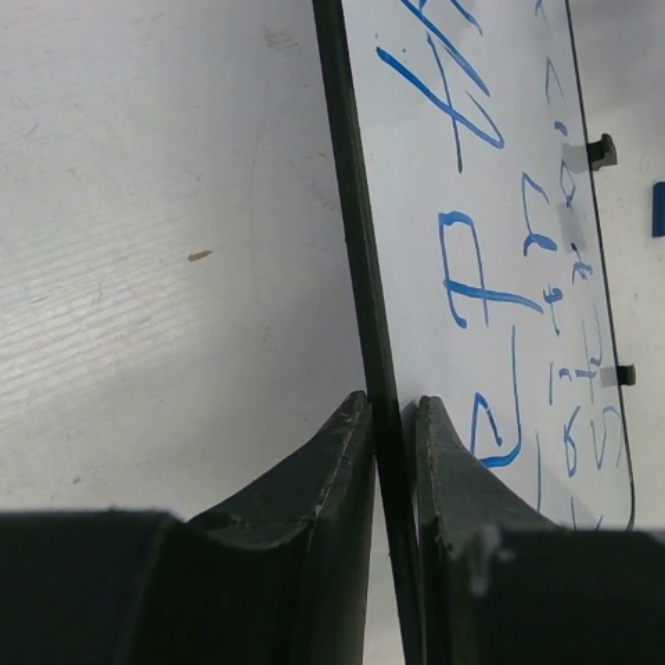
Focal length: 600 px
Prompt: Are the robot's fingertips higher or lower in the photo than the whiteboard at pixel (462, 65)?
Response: lower

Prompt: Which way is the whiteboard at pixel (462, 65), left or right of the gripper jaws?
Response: right

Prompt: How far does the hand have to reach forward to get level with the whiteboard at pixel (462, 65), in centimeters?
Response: 11.8

